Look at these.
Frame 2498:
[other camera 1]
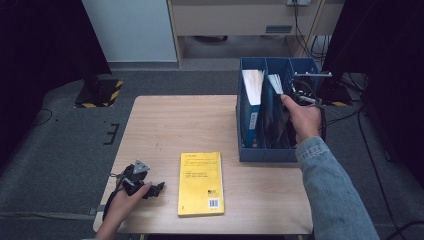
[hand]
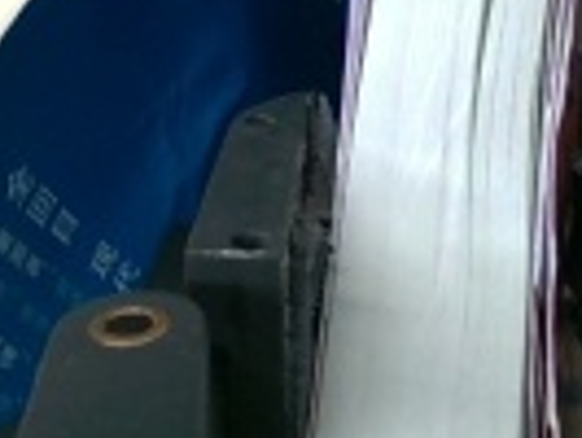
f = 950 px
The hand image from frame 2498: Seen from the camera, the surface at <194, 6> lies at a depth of 0.152 metres.
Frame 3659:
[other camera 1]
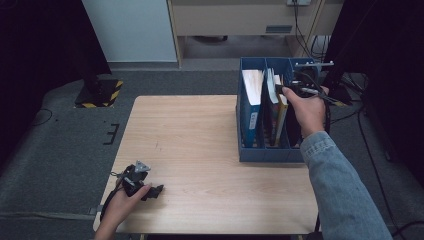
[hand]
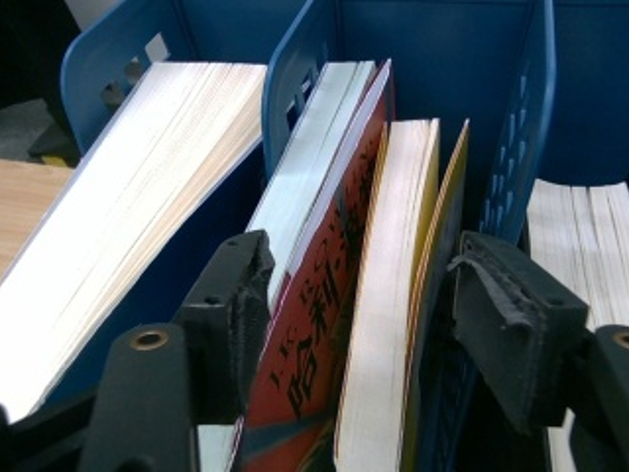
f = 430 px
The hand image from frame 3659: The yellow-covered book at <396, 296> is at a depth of 0.135 metres.
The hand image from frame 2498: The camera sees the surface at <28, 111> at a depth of 0.126 metres.
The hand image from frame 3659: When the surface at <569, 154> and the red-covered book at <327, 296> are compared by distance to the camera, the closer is the red-covered book at <327, 296>.
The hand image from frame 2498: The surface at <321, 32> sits 0.198 metres from the camera.
